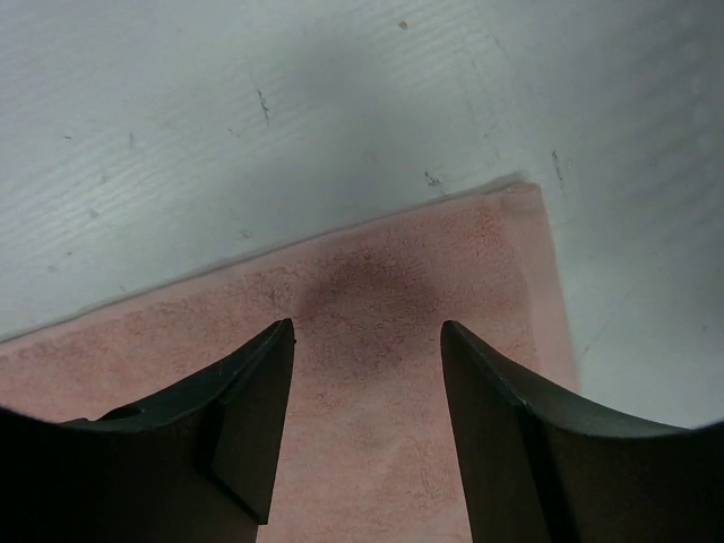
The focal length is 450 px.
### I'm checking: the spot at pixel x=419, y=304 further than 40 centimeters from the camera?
No

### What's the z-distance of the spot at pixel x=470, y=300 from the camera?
16.9 centimeters

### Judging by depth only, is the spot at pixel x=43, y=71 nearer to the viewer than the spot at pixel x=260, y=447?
No

